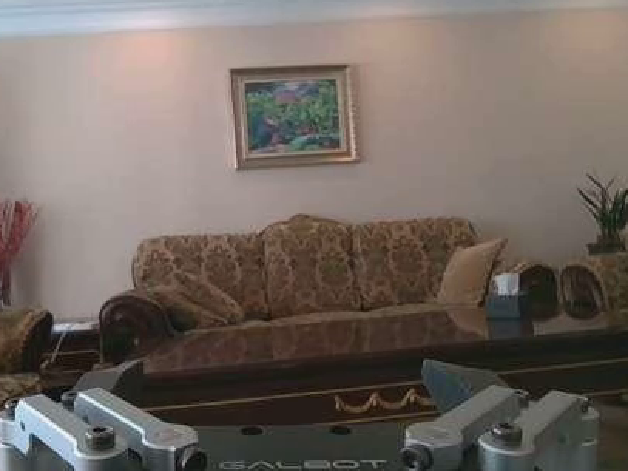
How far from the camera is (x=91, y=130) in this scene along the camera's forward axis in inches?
143.09

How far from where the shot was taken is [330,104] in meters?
3.91

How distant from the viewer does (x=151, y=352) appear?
1917 mm

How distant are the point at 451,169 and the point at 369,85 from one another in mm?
755

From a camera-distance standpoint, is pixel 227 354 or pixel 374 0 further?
pixel 374 0

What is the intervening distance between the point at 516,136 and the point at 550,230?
65.4cm

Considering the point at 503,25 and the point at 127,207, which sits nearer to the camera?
the point at 127,207

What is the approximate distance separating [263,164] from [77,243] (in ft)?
4.08

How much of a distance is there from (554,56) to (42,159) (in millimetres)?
3396

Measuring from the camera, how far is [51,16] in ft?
11.85

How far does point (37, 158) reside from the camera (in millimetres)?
3566

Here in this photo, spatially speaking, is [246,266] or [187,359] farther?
[246,266]

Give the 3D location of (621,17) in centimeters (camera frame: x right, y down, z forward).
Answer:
(206.5, -147.5, 431.7)

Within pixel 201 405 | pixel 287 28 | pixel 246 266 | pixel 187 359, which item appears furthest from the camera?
pixel 287 28

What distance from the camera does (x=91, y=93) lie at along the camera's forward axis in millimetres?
3644

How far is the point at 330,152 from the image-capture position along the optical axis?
3.90 m

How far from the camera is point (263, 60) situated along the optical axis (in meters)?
3.85

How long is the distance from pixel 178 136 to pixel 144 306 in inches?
52.61

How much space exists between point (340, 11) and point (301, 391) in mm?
2938

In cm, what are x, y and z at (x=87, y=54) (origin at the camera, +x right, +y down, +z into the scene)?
(-141.1, -112.6, 365.0)

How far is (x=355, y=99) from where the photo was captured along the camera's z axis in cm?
394.9

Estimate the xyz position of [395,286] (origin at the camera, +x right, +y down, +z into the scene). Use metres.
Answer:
(0.461, 0.293, 3.560)

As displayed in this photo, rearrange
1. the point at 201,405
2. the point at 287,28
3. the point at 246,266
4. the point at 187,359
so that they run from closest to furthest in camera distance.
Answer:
the point at 201,405 → the point at 187,359 → the point at 246,266 → the point at 287,28
